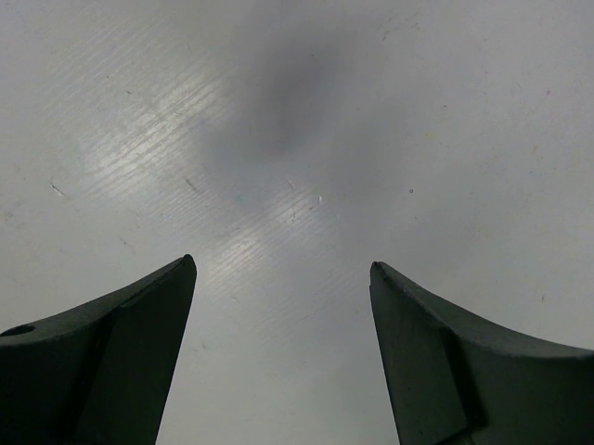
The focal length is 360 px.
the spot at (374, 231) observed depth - 11.1 inches
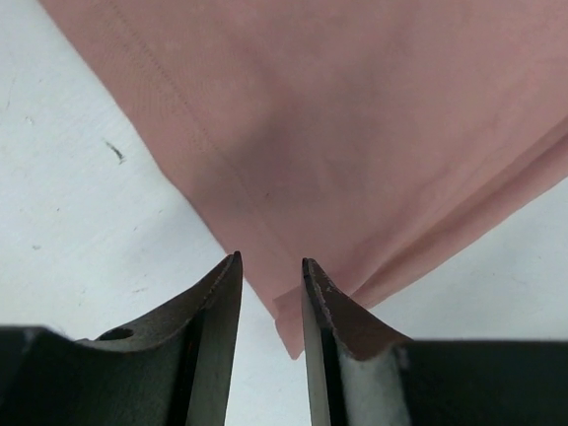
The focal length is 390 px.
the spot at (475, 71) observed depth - 7.2 inches
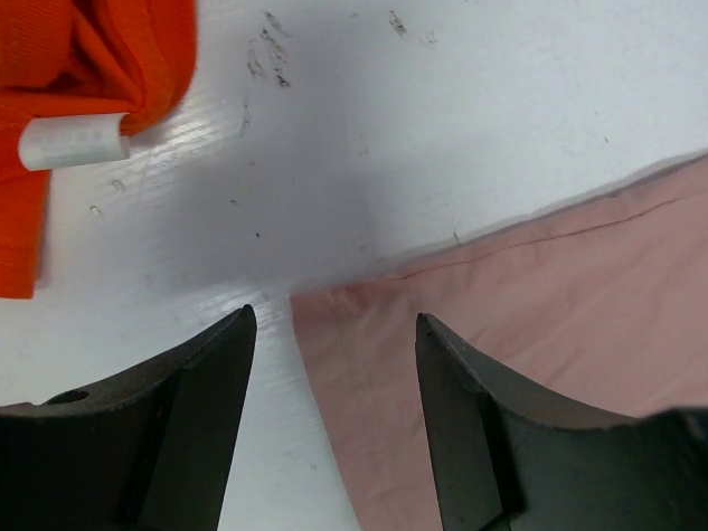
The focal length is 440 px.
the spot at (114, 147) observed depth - 4.6 inches
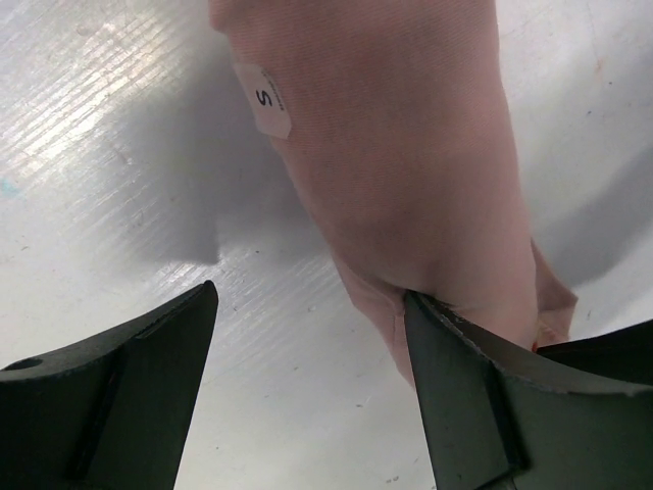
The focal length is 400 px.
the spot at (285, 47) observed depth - 3.4 inches
